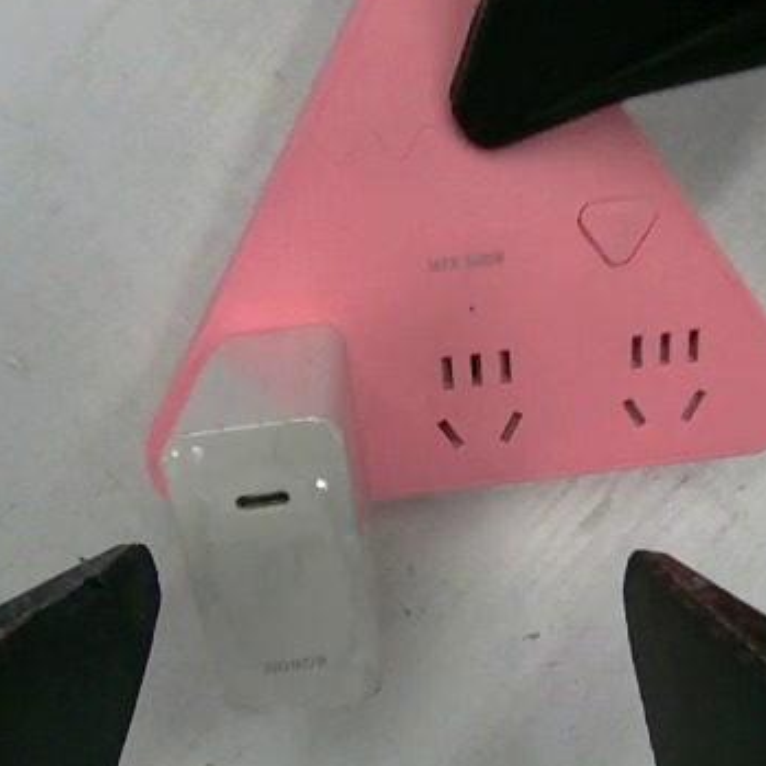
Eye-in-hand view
(1) Which side edge, right or left, would the pink triangular socket block near (545, 317) leave the frame through if it took the longest horizontal path out? Return JSON.
Solution: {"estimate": "left"}
(2) To group a napkin with the pink triangular socket block near (545, 317), which side of the photo, right or left, should it be placed on? Return JSON.
Solution: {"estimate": "right"}
